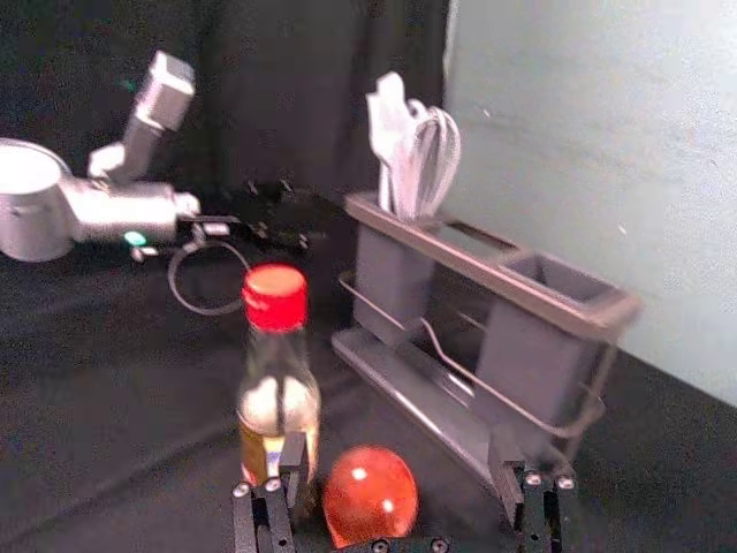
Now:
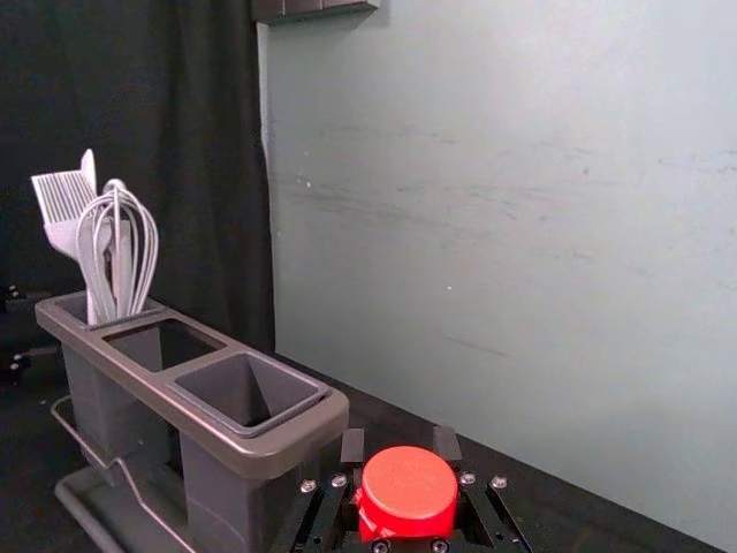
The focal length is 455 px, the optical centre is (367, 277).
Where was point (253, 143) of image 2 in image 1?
[437, 67]
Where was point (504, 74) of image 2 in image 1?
out of view
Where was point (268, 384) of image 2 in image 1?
[558, 280]
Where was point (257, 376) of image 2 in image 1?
[547, 273]
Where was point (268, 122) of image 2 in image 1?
[453, 46]
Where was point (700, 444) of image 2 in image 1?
out of view
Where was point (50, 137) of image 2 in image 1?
[270, 53]
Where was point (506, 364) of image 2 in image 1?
[668, 310]
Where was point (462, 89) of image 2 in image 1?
[688, 19]
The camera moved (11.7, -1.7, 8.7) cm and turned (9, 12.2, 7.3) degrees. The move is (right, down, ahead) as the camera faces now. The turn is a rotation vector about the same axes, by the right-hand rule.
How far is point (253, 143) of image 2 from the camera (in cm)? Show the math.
In image 1: (437, 67)
Lens distortion: small
Corrected for the turn = (437, 67) rotated by (-9, -12.2, -7.3) degrees = (317, 148)
Shift in x = 317 - 253 = 64 px
Pixels from centre = 317 - 367 = -50 px
Depth = (focal length * move right - pixels from centre * move ahead) / shift = (455 * 11.7 - (-50) * 8.7) / 64 = (5323.5 - (-435)) / 64 = 5758.5 / 64 = 90.0 cm
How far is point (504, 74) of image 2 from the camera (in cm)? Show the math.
In image 1: out of view, so can't triangulate
Estimated depth ≈ 63.0 cm
